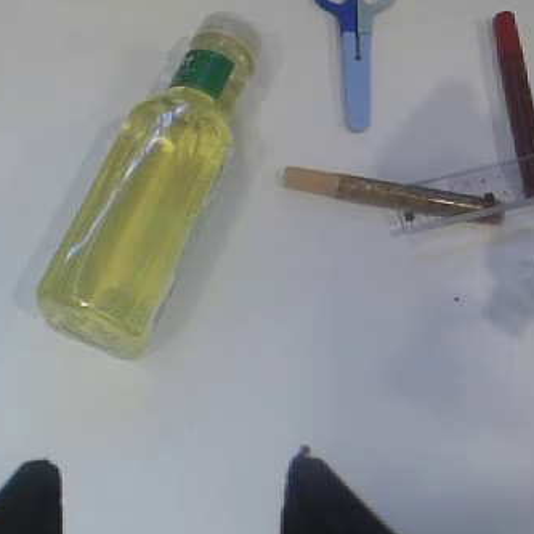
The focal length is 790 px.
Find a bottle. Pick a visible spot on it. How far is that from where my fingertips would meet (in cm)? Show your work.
Where the fingertips would meet: pixel (174, 514), depth ~ 12.0 cm
Bottle: pixel (103, 291), depth ~ 38.4 cm
Forward = object depth - fingertip depth = 38.4 - 12.0 = 26.4 cm
Right of the fingertips ~ -3.0 cm
Down from the fingertips ~ -3.9 cm
Straight-line distance = sqrt(forward**2 + right**2 + down**2) = sqrt(26.4**2 + (-3.0)**2 + (-3.9)**2) = 26.9 cm
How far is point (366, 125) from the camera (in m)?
0.484
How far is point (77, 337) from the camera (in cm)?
43.0
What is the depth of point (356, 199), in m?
0.467
